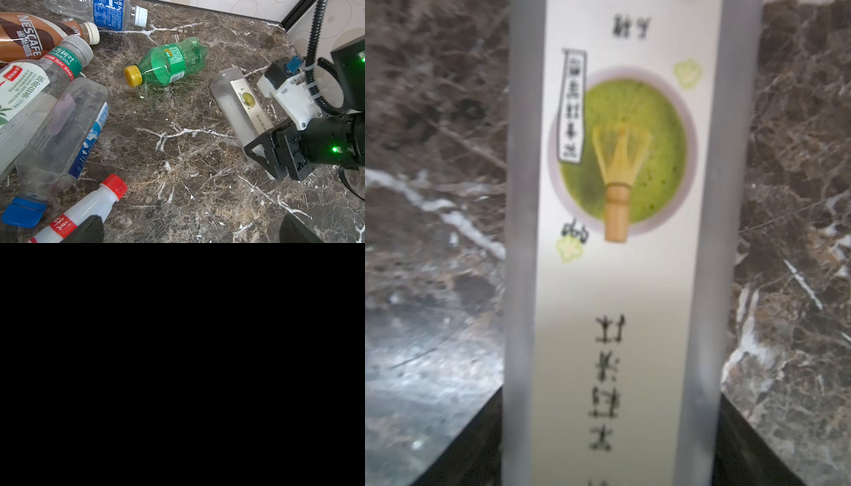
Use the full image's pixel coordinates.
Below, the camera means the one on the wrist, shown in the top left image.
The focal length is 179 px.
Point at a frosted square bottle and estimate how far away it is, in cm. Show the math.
Location: (238, 103)
Opposite edges: (224, 114), (255, 95)
Span in pixels = √((255 − 224)² + (114 − 95)²) = 36 px
Actual span ≈ 6.6 cm
Depth = focal length × actual span ÷ span in pixels = 179 × 6.6 ÷ 36 = 32.8 cm
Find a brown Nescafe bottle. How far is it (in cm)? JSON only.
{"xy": [6, 37], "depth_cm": 21.7}
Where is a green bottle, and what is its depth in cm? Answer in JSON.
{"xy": [169, 61], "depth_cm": 29.2}
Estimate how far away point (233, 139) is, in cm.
35.2
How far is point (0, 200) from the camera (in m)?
0.199
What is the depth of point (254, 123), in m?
0.315
